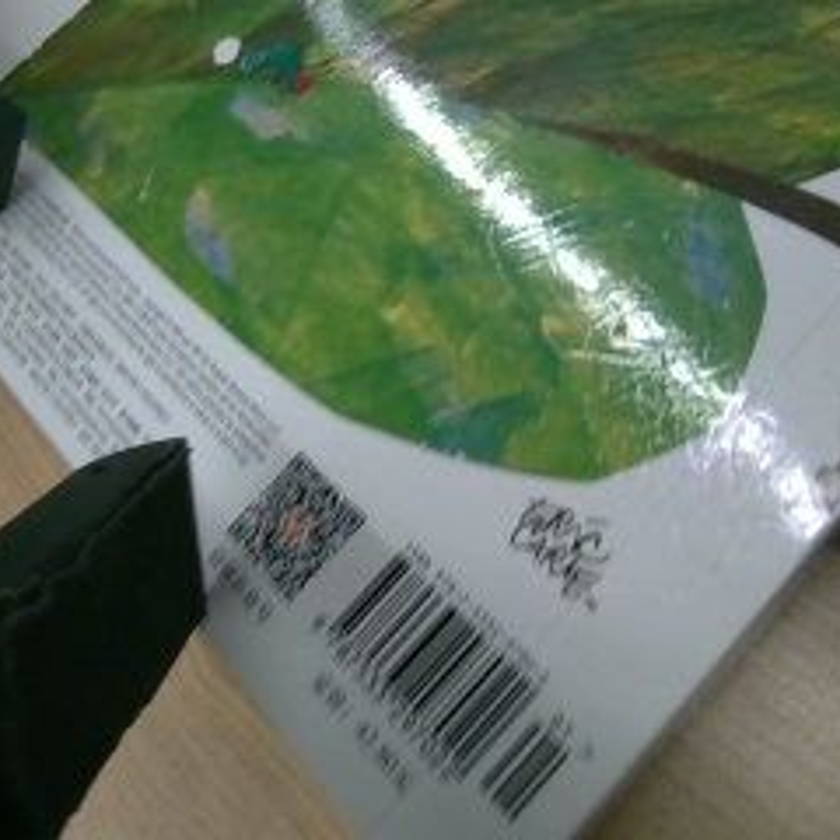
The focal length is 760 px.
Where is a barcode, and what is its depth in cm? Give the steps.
Location: (435, 659)
Endpoints: (357, 596), (503, 732)
Span in pixels = √((503 - 357)² + (732 - 596)²) = 200 px
Real span ≈ 2.1 cm
Depth = focal length × real span / span in pixels = 760 × 2.1 / 200 = 8.0 cm
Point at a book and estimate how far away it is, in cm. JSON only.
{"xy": [544, 274], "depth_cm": 9.2}
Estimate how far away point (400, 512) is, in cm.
8.7
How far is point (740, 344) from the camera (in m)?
0.084
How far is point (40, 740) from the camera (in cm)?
5.8
